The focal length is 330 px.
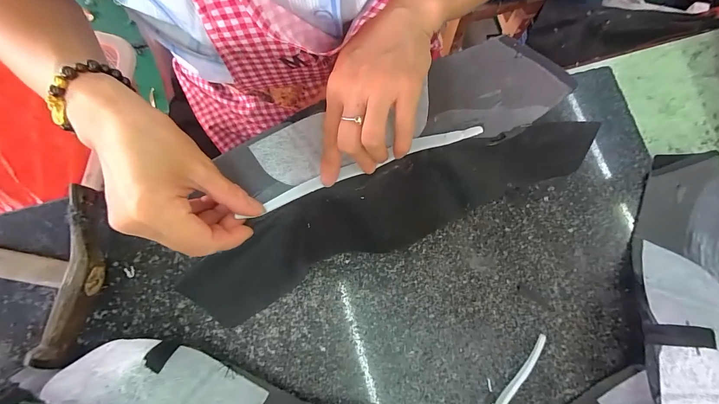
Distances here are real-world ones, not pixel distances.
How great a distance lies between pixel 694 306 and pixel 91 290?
0.460m

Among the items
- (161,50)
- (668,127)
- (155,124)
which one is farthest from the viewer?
(161,50)

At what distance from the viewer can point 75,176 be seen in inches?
20.40

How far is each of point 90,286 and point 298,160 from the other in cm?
19.3

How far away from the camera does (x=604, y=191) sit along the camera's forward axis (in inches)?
11.47

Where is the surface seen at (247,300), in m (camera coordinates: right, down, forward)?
(-0.093, 0.081, 0.272)

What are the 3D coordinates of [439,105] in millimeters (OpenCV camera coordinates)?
(64, -77, 263)

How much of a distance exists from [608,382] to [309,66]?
1.165 ft

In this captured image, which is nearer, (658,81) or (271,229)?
(271,229)

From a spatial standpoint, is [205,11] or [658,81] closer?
[205,11]

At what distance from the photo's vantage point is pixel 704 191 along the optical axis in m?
0.283

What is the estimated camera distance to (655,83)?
33.6cm

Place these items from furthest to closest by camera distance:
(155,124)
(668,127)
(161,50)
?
(161,50) → (668,127) → (155,124)

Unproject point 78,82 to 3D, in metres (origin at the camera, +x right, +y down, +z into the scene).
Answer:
(-0.189, -0.080, 0.222)

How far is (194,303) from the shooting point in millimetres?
277

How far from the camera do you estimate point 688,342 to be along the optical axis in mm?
225

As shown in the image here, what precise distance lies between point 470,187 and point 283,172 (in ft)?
0.537

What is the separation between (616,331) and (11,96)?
776 mm

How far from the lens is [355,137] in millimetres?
244

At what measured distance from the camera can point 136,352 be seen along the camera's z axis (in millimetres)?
228

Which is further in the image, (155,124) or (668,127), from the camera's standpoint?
(668,127)

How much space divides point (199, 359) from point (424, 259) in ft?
0.620

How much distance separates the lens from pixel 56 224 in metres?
0.292
